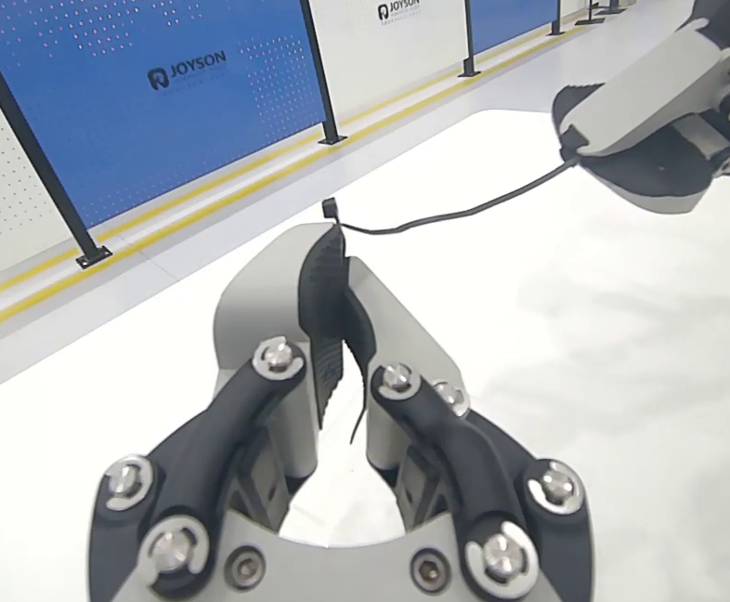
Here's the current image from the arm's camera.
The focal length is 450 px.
> What's the depth of the spot at (514, 366) in this frame?
0.29m.
> The spot at (488, 30) is how far from the camera?
About 3.18m from the camera.
> In this photo, does the spot at (157, 154) lie less than 3m from the point the shot was taken from?
yes
> nearer the camera? the spot at (151, 119) or the spot at (483, 36)
The spot at (151, 119) is nearer.
> Between the spot at (483, 36) and the spot at (157, 154), how far is it?
I get 2.57m.
> I need to know which of the spot at (332, 56) and the spot at (57, 257) is farther from the camera.
The spot at (332, 56).
> Estimate how far the spot at (514, 366) lies from the spot at (332, 56) in the physical scene.
Close to 2.60m.
